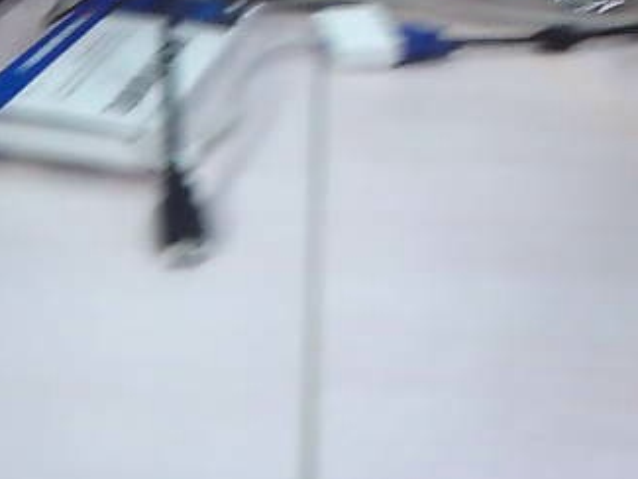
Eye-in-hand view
* **the booklet @ (101, 89) z-depth:** 0.428 meters
* **range to pixel (275, 156):** 0.435 meters
* **depth of pixel (615, 322):** 0.348 meters
* **pixel (262, 299) observed depth:** 0.341 meters
* **lens-to-pixel (2, 89) distance:** 0.420 meters
